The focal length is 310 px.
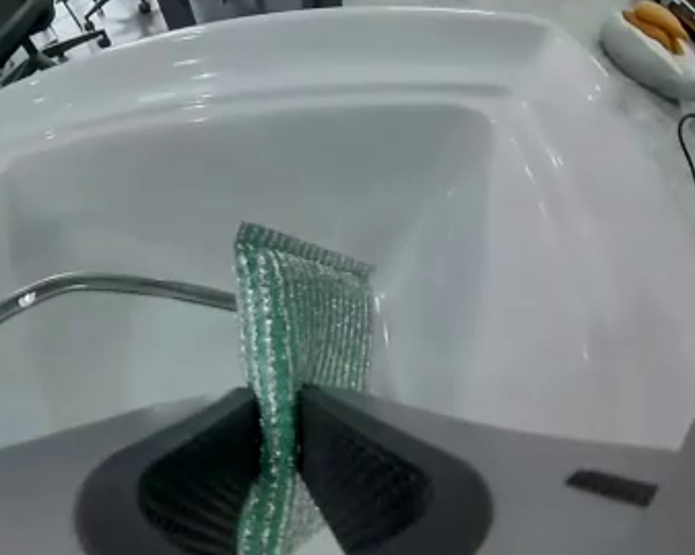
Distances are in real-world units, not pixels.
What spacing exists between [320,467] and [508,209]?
0.449ft

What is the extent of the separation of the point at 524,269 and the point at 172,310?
23.5cm

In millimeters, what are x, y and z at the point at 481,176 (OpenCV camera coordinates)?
(70, -50, 155)

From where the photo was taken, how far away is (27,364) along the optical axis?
0.133 meters

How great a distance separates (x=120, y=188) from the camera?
14.1 cm

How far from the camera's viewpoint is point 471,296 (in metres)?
0.180

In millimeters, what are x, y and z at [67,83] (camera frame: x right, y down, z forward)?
(-163, -117, 117)

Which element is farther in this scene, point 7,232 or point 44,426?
point 44,426

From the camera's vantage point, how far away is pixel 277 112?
13.1 centimetres

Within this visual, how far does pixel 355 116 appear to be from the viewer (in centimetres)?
13.8

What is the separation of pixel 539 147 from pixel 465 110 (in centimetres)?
3.9

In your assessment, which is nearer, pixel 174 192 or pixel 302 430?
pixel 302 430

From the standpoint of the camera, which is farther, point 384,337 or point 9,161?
point 384,337

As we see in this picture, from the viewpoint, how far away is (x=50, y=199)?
133mm

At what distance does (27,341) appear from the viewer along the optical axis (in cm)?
13.3

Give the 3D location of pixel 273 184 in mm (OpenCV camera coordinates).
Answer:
(-39, -50, 160)

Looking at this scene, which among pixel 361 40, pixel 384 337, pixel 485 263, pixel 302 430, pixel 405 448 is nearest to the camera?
pixel 405 448

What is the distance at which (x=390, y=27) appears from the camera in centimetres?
13.6

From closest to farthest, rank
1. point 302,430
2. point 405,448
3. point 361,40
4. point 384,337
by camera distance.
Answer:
point 405,448 < point 302,430 < point 361,40 < point 384,337

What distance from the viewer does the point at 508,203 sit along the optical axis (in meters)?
0.148

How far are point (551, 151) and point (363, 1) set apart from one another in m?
1.993

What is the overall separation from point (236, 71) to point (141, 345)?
0.699ft

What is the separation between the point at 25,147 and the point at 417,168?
23.3cm
